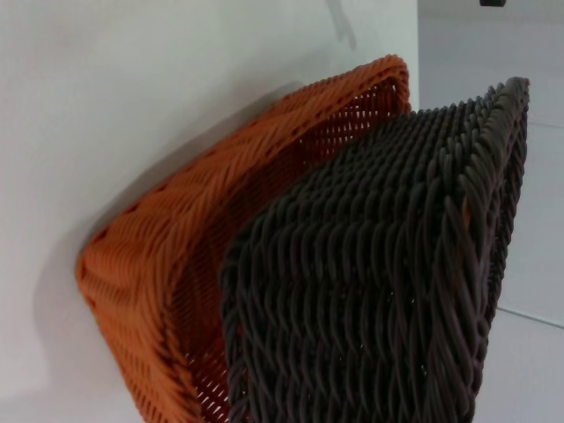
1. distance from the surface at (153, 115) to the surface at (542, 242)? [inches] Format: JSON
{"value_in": 24.9}
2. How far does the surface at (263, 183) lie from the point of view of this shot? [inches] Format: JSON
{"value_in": 16.7}
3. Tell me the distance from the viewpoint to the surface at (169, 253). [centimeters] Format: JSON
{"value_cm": 22.8}
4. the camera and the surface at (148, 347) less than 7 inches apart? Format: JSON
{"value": false}
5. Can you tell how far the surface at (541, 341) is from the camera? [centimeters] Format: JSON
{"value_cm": 78.2}
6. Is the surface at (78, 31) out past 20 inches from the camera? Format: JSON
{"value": false}
